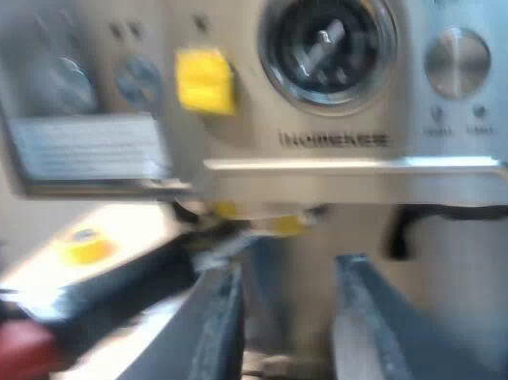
Input: Looking at the yellow tape roll at column 86, row 247, how wide is it?
Output: 5.8 cm
Input: distance camera the machine at column 374, row 80
Output: 21.0 cm
